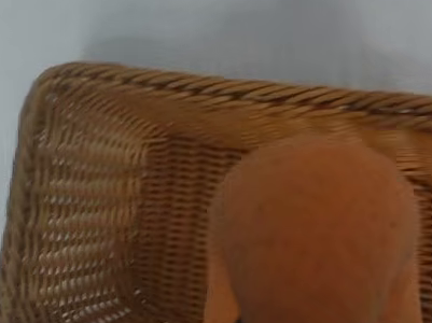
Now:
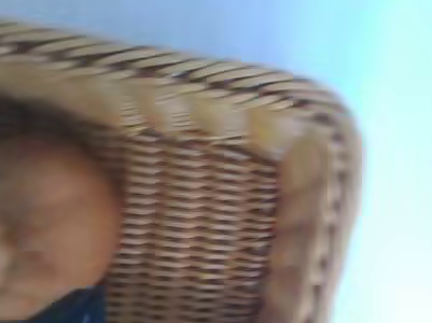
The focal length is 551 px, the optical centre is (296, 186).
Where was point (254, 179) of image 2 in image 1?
[431, 207]
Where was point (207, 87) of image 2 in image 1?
[368, 113]
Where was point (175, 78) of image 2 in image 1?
[342, 107]
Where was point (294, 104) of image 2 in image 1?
out of view
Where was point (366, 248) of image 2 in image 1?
out of view
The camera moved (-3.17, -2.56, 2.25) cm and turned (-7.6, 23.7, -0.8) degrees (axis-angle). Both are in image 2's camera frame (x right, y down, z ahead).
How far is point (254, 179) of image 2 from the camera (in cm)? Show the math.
In image 1: (431, 207)
Lens distortion: small
Corrected for the turn = (431, 207) rotated by (7.6, -23.7, 0.8) degrees = (199, 133)
Parallax in x = 199 - 254 = -55 px
Pixels from centre = 199 - 296 = -97 px
Depth = (focal length * move right - pixels from centre * move ahead) / parallax = (551 * (-3.17) - (-97) * 2.25) / (-55) = (-1746.67 - (-218.25)) / (-55) = -1528.42 / (-55) = 27.8 cm
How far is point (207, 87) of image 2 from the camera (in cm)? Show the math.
In image 1: (368, 113)
Lens distortion: small
Corrected for the turn = (368, 113) rotated by (7.6, -23.7, 0.8) degrees = (135, 31)
Parallax in x = 135 - 207 = -72 px
Pixels from centre = 135 - 296 = -161 px
Depth = (focal length * move right - pixels from centre * move ahead) / parallax = (551 * (-3.17) - (-161) * 2.25) / (-72) = (-1746.67 - (-362.25)) / (-72) = -1384.42 / (-72) = 19.2 cm
